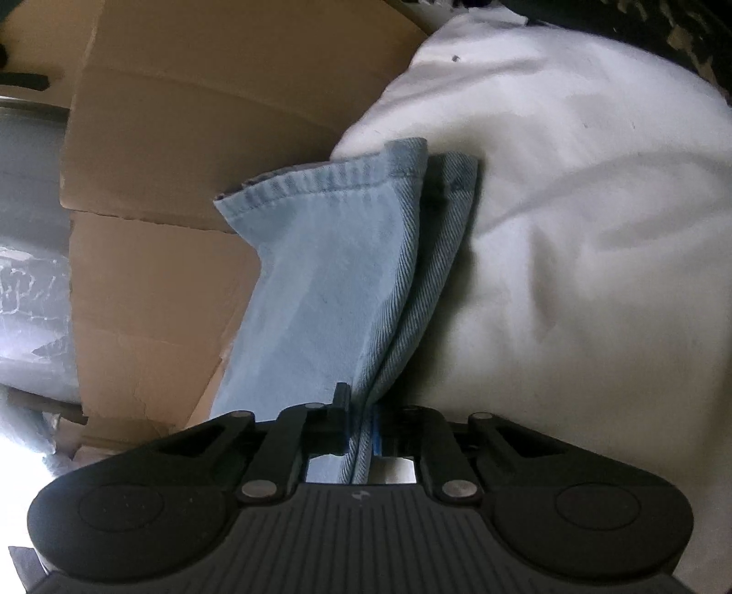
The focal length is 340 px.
| depth reading for pixel [84, 291] (m) | 0.25 |
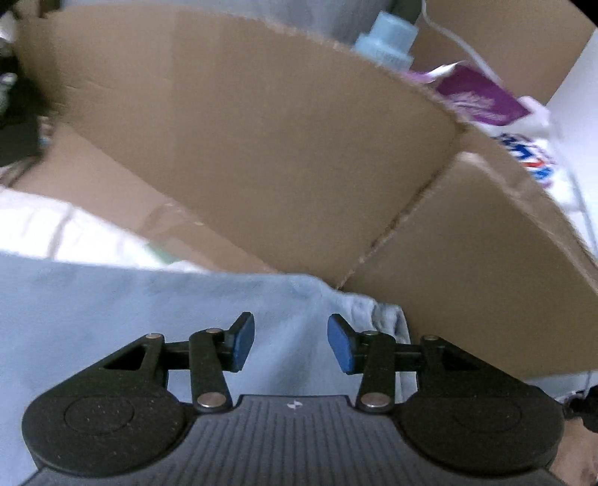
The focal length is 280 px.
| depth reading for the blue bottle at [385, 37] (m) | 0.19 |
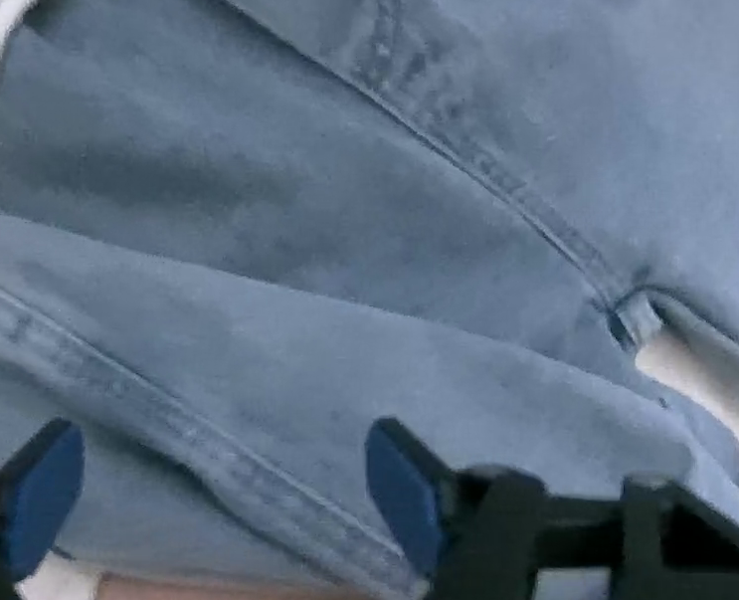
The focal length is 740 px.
| depth reading for pixel [587, 80] (m) | 0.27 |
